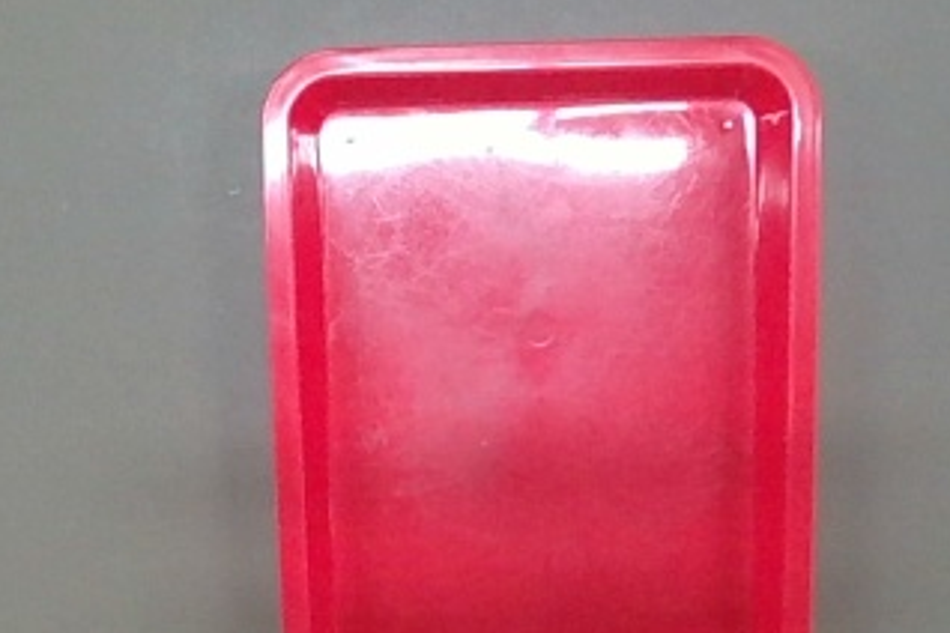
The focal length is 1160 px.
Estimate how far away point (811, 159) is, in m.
0.543
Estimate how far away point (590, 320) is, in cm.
58.4
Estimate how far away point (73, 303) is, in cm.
59.6
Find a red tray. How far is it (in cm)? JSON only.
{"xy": [539, 255], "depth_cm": 58.0}
